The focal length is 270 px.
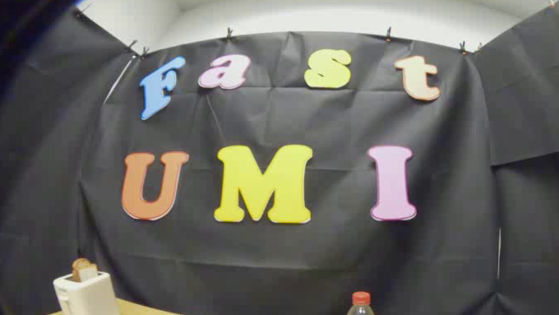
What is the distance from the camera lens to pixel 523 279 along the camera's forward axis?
20.15 inches

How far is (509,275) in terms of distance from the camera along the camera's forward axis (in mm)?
584

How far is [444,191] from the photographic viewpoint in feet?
2.765

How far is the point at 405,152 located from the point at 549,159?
1.809 ft

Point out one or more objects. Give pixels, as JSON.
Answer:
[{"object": "toaster", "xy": [86, 303]}]

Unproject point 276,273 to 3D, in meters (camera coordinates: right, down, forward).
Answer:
(-0.032, 0.437, 0.822)

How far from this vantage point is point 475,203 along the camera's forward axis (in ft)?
2.544

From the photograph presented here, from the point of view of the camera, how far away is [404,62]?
105.8 cm

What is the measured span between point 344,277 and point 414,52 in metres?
1.180

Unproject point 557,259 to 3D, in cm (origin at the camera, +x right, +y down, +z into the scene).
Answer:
(81.8, 31.8, 40.0)

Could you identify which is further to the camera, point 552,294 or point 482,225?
point 482,225

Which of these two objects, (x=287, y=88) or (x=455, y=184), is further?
(x=287, y=88)

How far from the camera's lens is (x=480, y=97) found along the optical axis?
3.036ft

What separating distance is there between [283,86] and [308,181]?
46.0 cm

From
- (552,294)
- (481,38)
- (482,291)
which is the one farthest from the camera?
(481,38)

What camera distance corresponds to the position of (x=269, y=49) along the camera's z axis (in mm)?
1117

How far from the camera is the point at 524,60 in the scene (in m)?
0.667

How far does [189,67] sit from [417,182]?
1.163 metres
